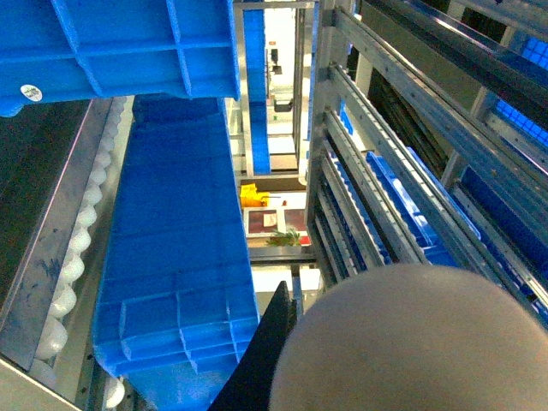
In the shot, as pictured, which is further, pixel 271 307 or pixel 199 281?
pixel 199 281

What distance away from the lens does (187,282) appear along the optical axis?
0.34 meters

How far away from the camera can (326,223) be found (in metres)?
1.33

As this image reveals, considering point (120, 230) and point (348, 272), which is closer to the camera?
point (120, 230)

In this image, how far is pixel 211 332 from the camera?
1.108 ft

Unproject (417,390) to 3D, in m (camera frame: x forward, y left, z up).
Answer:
(0.062, -0.024, -0.032)

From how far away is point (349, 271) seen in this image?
1.05 meters

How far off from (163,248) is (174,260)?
22 millimetres

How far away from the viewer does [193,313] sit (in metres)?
0.32

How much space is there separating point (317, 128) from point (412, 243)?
21.15 inches

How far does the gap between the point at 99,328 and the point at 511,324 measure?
1.084 feet

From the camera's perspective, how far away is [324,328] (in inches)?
3.00

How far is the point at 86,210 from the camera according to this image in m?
0.38

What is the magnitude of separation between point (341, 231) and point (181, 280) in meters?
0.86

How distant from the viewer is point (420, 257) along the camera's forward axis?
0.67m

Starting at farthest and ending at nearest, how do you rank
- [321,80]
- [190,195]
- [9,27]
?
[321,80]
[190,195]
[9,27]

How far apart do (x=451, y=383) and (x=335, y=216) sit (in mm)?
1141

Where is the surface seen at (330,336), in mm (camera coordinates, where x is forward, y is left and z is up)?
(74, -10, -26)

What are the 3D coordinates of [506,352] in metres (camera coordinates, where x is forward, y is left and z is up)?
(0.065, -0.042, -0.027)

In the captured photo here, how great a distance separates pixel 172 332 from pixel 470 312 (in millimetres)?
302

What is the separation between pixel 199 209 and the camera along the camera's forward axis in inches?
16.27

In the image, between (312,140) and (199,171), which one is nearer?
(199,171)

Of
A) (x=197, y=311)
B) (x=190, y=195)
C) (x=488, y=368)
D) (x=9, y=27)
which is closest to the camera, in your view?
(x=488, y=368)
